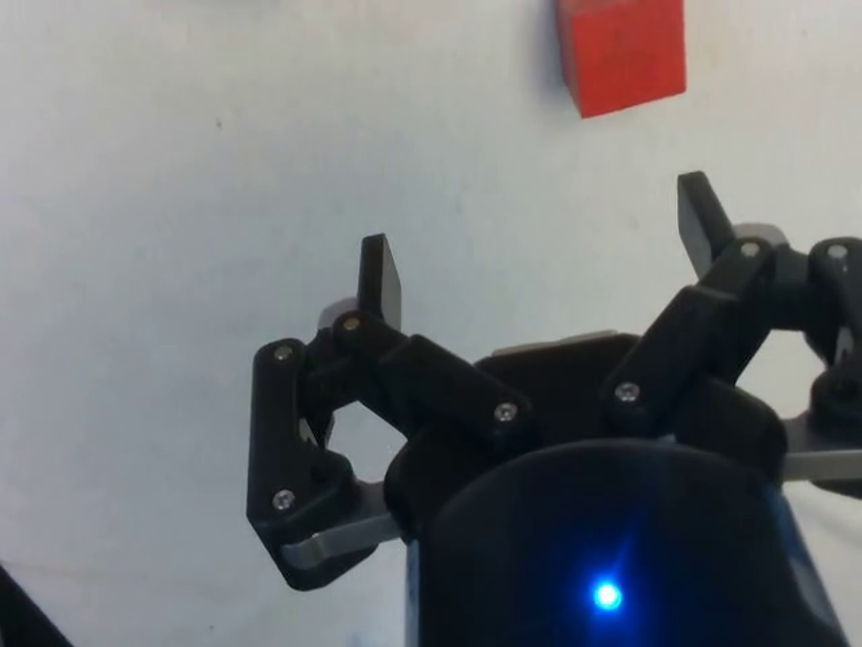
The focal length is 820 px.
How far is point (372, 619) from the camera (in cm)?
71.5
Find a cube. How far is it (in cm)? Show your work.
Location: (622, 53)
Endpoints: (561, 59), (684, 54)
Apparent size = sqrt((684 - 561)^2 + (59 - 54)^2) = 123 px
Actual size: about 5.8 cm
Distance = focal length * actual size / apparent size = 820 * 5.8 / 123 = 38.7 cm
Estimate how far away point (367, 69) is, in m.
0.41
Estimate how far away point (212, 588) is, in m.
0.67
